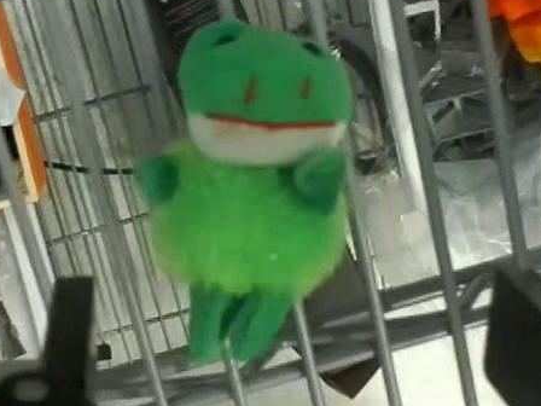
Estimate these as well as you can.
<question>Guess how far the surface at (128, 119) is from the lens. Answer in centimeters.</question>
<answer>approximately 82.3 cm</answer>
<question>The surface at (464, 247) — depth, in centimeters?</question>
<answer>approximately 74.9 cm</answer>
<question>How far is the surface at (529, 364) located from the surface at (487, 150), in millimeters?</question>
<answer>approximately 587 mm</answer>
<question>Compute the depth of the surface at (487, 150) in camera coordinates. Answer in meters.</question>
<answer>approximately 0.742 m</answer>
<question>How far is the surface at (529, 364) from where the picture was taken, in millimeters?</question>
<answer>approximately 172 mm</answer>
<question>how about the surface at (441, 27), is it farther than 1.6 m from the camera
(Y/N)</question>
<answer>N</answer>
